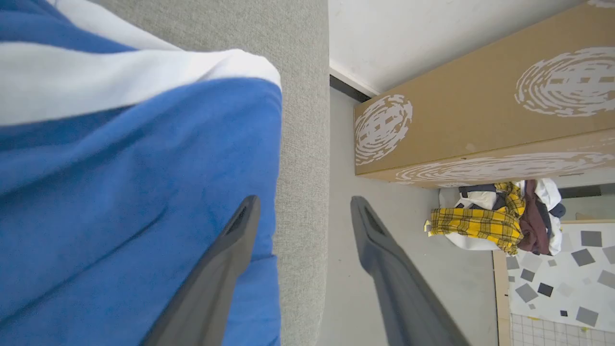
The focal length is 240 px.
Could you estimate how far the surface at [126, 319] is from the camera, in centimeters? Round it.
11
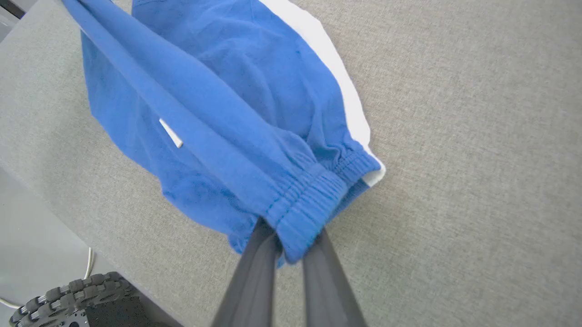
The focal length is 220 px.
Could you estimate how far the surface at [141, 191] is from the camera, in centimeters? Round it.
20
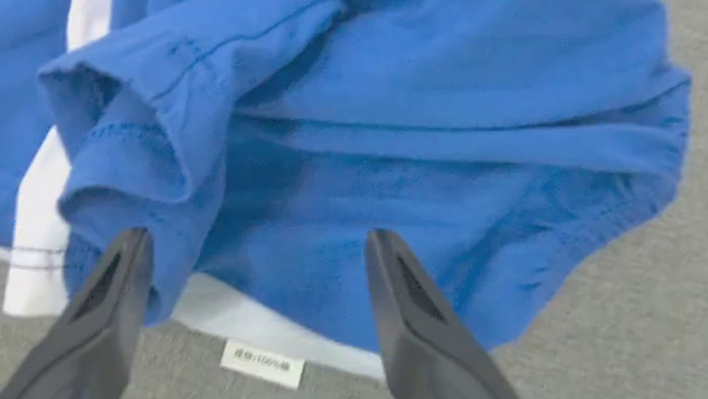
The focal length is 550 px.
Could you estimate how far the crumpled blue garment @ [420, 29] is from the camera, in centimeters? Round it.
14
